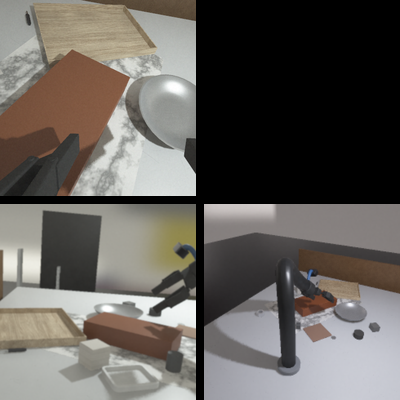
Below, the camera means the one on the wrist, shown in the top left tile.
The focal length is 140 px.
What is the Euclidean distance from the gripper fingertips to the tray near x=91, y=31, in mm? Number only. 346
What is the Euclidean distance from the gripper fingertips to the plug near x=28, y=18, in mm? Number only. 401
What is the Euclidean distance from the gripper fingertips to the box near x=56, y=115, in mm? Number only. 115
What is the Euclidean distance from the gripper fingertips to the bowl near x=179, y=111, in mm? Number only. 198
